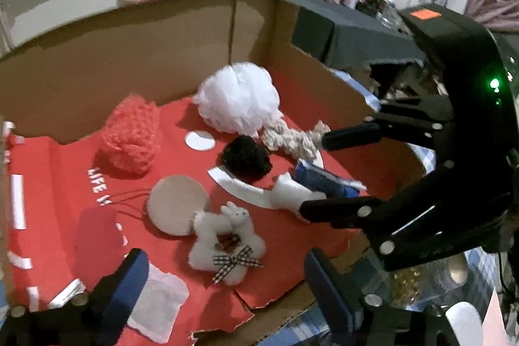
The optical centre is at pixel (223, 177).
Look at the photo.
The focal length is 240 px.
How many centimeters is the black pompom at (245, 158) from the camera along each axis? The axes are x right, y down, z forward; give signed x, y, z.
(1.8, -2.7, 21.9)
